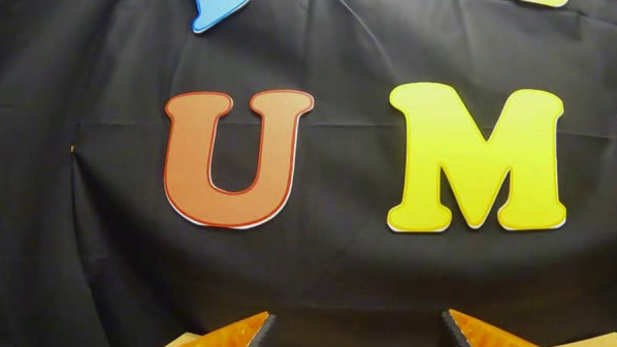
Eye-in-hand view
Prompt: What's the camera depth reading for the black cloth wall @ (348, 266)?
Response: 0.589 meters

Prompt: What's the camera depth reading for the spot at (527, 175)?
Response: 0.518 meters

Prompt: What's the camera depth reading for the spot at (407, 101)?
Response: 0.588 meters

Prompt: What's the camera depth reading for the spot at (207, 126)?
Response: 0.682 meters

Prompt: What's the camera depth reading for the spot at (467, 107)?
Response: 0.566 meters

Prompt: What's the camera depth reading for the spot at (613, 197)?
Response: 0.471 meters

Prompt: Which sits closer to the camera, the spot at (298, 332) or the spot at (241, 337), in this frame?
Response: the spot at (241, 337)

